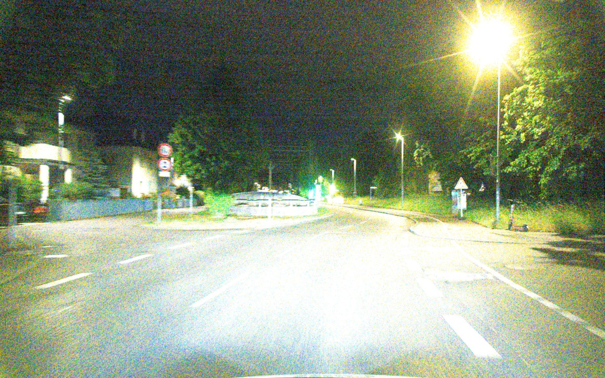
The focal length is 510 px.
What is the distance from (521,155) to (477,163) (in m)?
5.78

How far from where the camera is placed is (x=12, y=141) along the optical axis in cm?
1068

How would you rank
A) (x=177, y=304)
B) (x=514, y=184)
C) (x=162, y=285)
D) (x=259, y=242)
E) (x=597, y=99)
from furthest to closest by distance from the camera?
(x=514, y=184) → (x=597, y=99) → (x=259, y=242) → (x=162, y=285) → (x=177, y=304)

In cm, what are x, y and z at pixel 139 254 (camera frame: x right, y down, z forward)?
(-436, 169, 1322)

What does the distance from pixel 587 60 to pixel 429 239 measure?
8831mm

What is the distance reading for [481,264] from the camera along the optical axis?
11654mm

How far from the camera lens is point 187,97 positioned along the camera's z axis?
23404 millimetres

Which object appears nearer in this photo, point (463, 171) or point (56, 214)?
point (56, 214)

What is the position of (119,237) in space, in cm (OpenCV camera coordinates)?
(-667, 176, 1808)

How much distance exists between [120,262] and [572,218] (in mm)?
17138

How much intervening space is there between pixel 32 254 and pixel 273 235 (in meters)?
8.78

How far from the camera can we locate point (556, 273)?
33.3 ft

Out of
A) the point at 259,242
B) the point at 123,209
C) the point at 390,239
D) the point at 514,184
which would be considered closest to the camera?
the point at 259,242

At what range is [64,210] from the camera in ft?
87.7

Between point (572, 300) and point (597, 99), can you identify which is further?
point (597, 99)

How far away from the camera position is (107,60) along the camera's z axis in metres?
12.0

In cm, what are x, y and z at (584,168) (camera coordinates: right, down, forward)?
(1293, -76, 2379)

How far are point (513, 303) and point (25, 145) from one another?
10.4 meters

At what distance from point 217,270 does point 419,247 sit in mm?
7630

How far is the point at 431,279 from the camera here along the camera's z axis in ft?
30.8

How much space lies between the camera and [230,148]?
87.6 feet

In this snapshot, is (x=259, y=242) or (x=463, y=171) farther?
(x=463, y=171)

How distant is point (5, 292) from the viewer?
8028 millimetres
